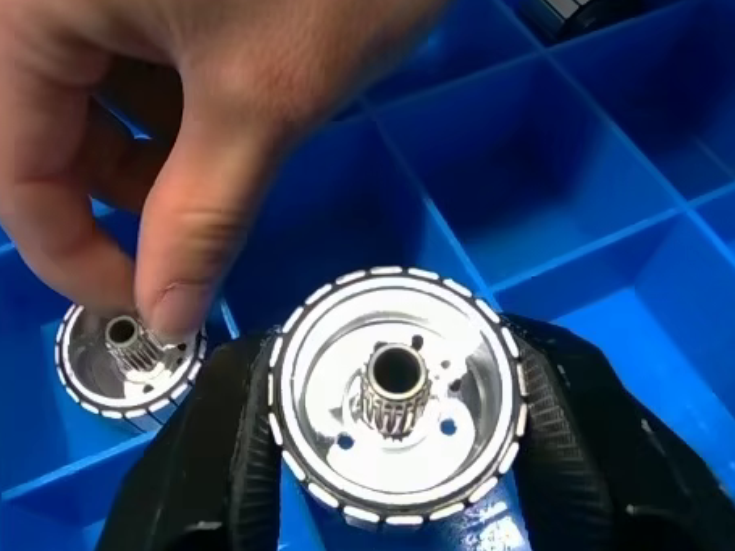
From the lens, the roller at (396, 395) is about 86 mm away.
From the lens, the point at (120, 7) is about 83 mm away.
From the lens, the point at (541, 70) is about 177 mm away.
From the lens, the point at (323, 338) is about 94 mm away.
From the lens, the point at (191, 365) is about 147 mm away.
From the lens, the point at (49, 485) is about 110 mm away.
